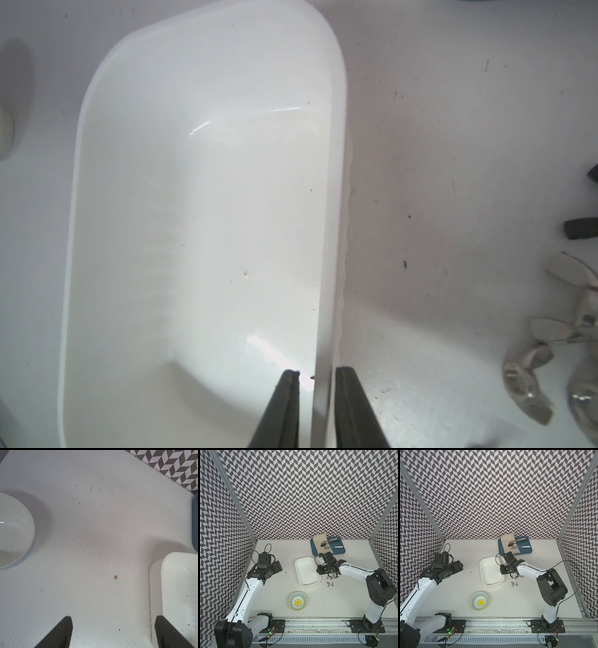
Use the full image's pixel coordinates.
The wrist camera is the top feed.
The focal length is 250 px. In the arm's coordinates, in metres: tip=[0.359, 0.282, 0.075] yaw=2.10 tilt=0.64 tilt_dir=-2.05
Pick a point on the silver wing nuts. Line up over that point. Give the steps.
Silver wing nuts: at (581, 271)
Going straight down, the gripper lands at: (333, 330)
Error right in the picture ~ 0.109 m
Error up in the picture ~ 0.036 m
Picture right, in the arm's axes = (cos(yaw), sin(yaw)) = (cos(2.10), sin(2.10)) = (-0.505, 0.863)
Picture up, in the arm's axes = (-sin(yaw), cos(yaw)) = (-0.863, -0.505)
Move = error right * picture right + error up * picture up = 0.109 * (-0.505, 0.863) + 0.036 * (-0.863, -0.505) = (-0.086, 0.076) m
Goal = tip + move = (0.359, 0.282) + (-0.086, 0.076) = (0.273, 0.358) m
Distance to move = sqrt((-0.086)**2 + 0.076**2) = 0.115 m
Already lined up (within 0.02 m)? 0.115 >= 0.02, so no
